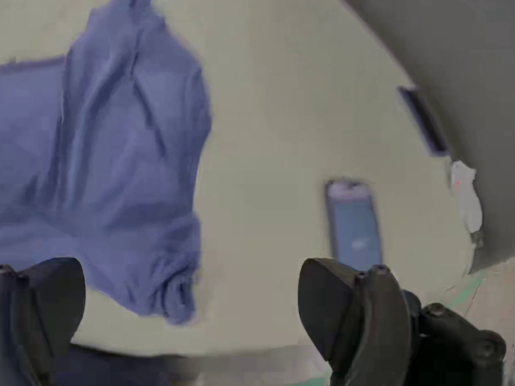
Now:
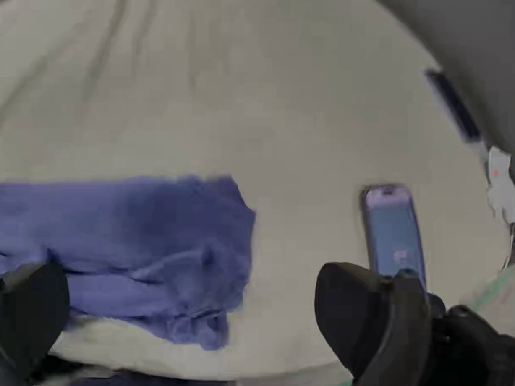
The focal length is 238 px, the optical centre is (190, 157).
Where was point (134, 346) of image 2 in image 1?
[100, 318]
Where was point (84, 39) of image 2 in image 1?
[75, 21]
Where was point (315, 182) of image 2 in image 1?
[284, 171]
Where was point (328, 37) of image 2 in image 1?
[308, 45]
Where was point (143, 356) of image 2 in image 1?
[108, 328]
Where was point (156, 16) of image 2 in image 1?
[148, 7]
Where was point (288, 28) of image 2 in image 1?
[272, 33]
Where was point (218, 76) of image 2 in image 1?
[200, 68]
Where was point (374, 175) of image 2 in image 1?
[339, 170]
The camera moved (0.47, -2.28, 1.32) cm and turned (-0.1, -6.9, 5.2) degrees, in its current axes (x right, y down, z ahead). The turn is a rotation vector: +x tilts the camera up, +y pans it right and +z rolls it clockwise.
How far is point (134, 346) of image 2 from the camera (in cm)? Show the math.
Same point in image 1: (100, 318)
Lens distortion: too large to triangulate
Depth: about 17.8 cm
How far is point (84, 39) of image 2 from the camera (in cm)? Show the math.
Same point in image 1: (75, 21)
Lens distortion: too large to triangulate
Depth: about 45.2 cm
